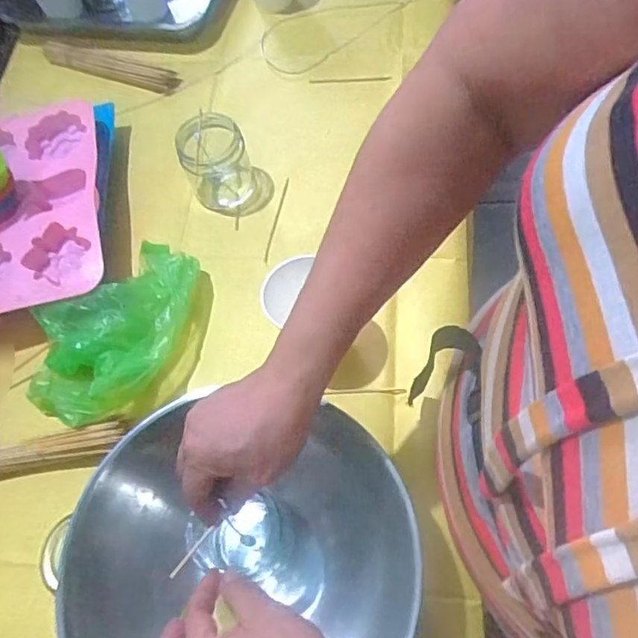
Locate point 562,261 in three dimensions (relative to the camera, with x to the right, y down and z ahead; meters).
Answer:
(0.088, -0.021, 0.206)

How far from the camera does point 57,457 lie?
50.5 centimetres

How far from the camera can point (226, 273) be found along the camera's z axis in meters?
0.593

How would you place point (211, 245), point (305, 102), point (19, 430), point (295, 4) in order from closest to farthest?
point (19, 430) → point (211, 245) → point (305, 102) → point (295, 4)

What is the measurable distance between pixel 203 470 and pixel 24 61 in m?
0.709

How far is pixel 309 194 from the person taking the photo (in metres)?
0.634

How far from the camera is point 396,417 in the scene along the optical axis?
504 mm

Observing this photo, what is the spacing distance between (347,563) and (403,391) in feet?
0.503

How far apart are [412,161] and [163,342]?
1.092 ft

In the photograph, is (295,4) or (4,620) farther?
(295,4)

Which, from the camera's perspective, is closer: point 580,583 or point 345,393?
point 580,583

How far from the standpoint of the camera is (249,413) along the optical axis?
1.092 feet

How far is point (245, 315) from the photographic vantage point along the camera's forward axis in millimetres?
577

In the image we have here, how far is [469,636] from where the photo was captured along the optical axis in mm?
426

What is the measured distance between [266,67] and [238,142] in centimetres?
18.6

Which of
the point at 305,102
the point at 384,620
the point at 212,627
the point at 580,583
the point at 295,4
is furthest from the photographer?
the point at 295,4

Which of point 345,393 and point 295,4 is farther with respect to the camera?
point 295,4

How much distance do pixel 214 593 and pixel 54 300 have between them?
322 millimetres

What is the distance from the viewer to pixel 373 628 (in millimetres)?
384

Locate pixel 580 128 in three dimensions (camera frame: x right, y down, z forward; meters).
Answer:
(0.096, -0.069, 0.208)

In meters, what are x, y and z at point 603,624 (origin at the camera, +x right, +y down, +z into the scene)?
(0.088, 0.095, 0.177)

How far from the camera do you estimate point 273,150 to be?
0.661m

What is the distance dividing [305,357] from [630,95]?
7.97 inches
